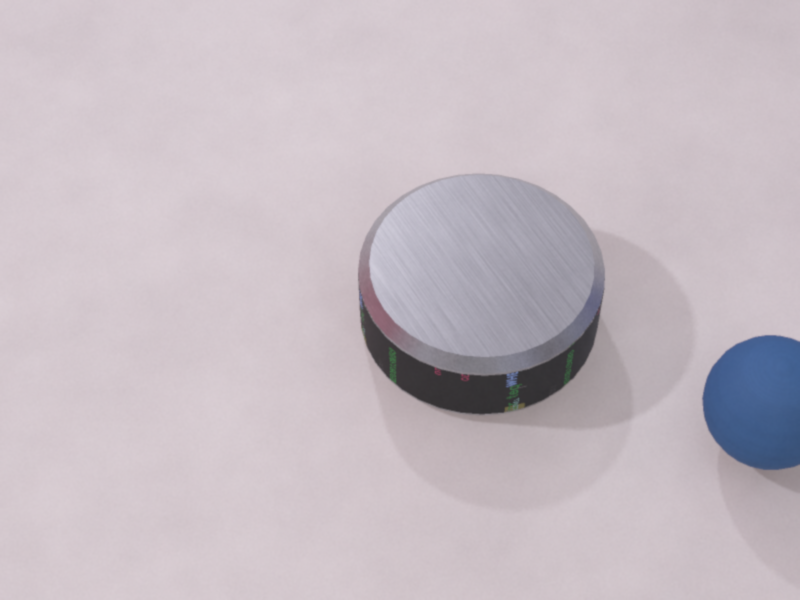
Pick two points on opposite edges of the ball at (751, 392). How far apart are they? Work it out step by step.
Physical size ≈ 4.2 cm
Opposite edges: (751, 338), (751, 466)
Apparent size = 466 − 338 = 128 px
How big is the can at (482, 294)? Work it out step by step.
Physical size ≈ 8.2 cm
Opposite edges: (359, 294), (602, 294)
Apparent size = 602 − 359 = 243 px
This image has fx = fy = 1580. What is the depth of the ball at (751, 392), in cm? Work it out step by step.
Distance from the camera = focal length × physical size / apparent size = 1580 × 4.2 / 128 = 51.8 cm
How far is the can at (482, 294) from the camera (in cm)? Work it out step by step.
Distance from the camera = focal length × physical size / apparent size = 1580 × 8.2 / 243 = 53.3 cm
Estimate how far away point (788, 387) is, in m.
0.503
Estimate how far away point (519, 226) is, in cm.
55.1
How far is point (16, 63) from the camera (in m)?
0.644
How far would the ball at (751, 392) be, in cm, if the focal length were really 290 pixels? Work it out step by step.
Distance from the camera = focal length × physical size / apparent size = 290 × 4.2 / 128 = 9.5 cm
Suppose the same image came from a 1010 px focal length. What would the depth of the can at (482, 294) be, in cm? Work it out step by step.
Distance from the camera = focal length × physical size / apparent size = 1010 × 8.2 / 243 = 34.1 cm
